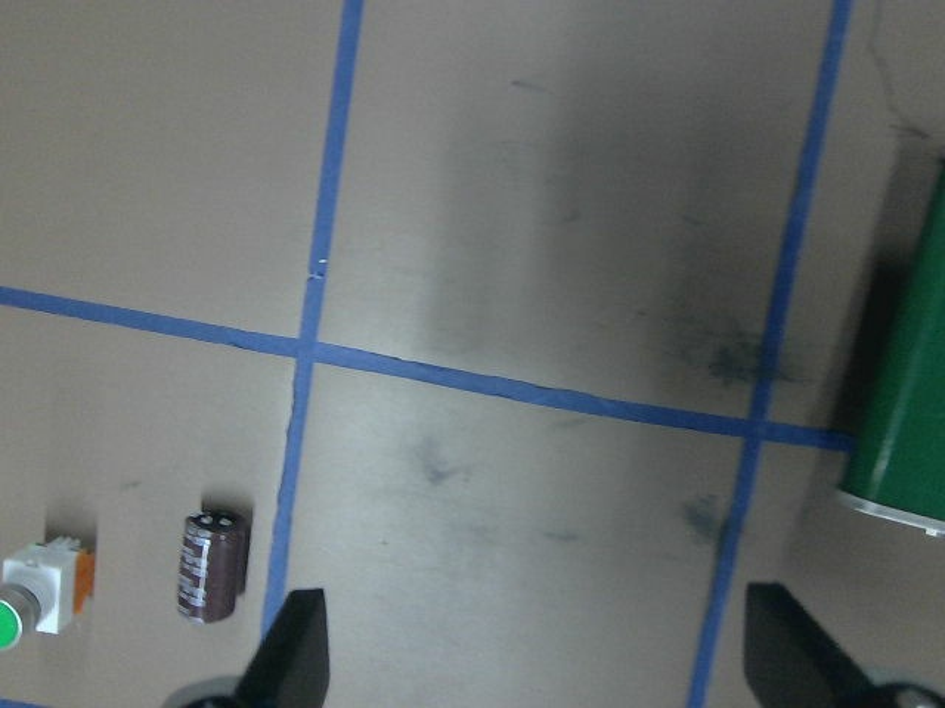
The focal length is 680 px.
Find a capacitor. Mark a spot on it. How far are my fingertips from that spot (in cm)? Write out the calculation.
Where the fingertips would meet: at (529, 601), depth ≈ 16.0 cm
Capacitor: at (211, 578), depth ≈ 35.3 cm
Forward = object depth - fingertip depth = 35.3 - 16.0 = 19.3 cm
Right of the fingertips ≈ -15.0 cm
Down from the fingertips ≈ 5.9 cm
Straight-line distance = √(forward² + right² + down²) = √(19.3² + (-15.0)² + 5.9²) = 25.1 cm
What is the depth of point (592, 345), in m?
0.361
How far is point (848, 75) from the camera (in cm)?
34.1
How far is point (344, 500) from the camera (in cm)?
37.4
